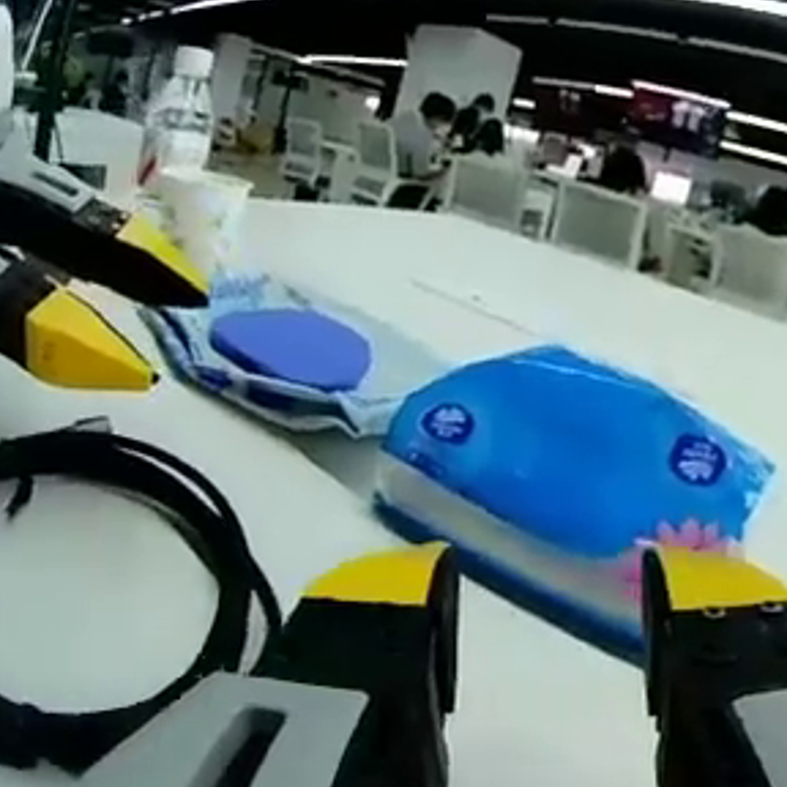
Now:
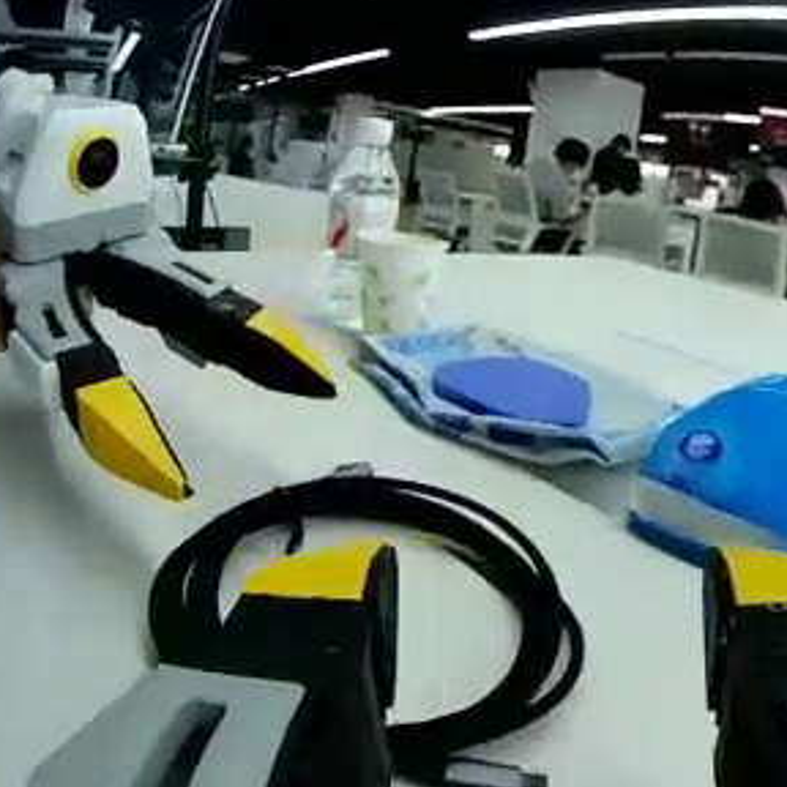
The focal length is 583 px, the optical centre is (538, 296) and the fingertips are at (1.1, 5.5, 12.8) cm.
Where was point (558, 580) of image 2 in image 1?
[253, 556]
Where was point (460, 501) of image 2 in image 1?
[177, 465]
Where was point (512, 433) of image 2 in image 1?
[270, 393]
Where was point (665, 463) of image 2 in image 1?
[410, 438]
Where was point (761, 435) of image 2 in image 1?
[520, 415]
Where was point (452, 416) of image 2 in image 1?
[213, 371]
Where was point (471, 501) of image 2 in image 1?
[187, 466]
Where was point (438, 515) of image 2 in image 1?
[158, 479]
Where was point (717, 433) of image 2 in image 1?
[468, 408]
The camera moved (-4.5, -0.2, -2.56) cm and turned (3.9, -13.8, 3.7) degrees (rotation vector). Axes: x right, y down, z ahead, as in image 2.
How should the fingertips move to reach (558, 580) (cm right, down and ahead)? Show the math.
Match in image 1: (253, 556)
Lens distortion: too large to triangulate
Estimated depth ~ 19.2 cm
Right of the camera ~ 0.7 cm
Down from the camera ~ 10.3 cm
Offset = (right, down, depth) - fingertips = (0.7, 10.3, 19.2) - (1.1, 5.5, 12.8) = (-0.4, 4.8, 6.4) cm
Would the fingertips close on that exact spot? no
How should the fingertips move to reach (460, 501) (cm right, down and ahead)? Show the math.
Match in image 1: (177, 465)
Lens distortion: too large to triangulate
Estimated depth ~ 20.6 cm
Right of the camera ~ -2.9 cm
Down from the camera ~ 7.6 cm
Offset = (right, down, depth) - fingertips = (-2.9, 7.6, 20.6) - (1.1, 5.5, 12.8) = (-4.0, 2.1, 7.8) cm
Would the fingertips close on that exact spot? no
